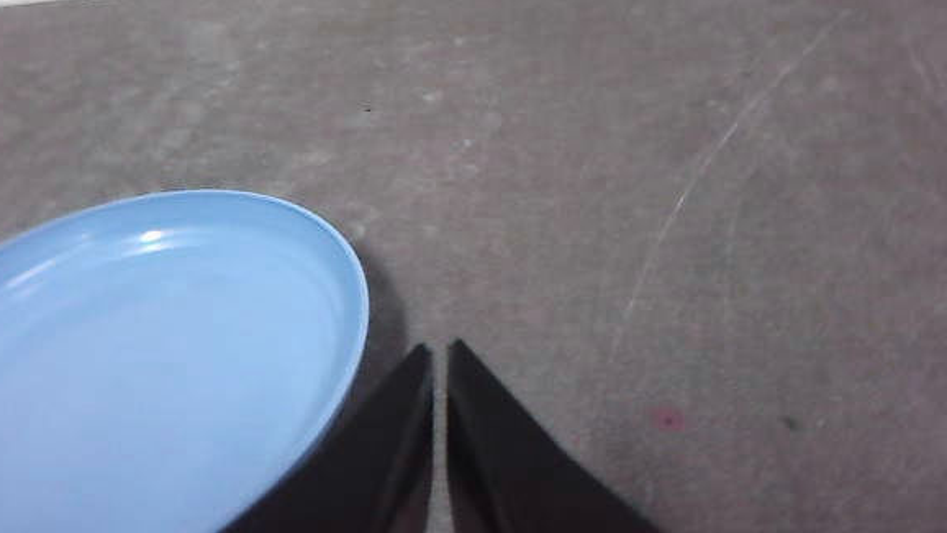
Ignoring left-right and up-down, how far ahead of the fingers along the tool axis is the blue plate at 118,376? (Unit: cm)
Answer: 13.9
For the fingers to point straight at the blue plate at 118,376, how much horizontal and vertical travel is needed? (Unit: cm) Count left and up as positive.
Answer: 12.4, -10.0
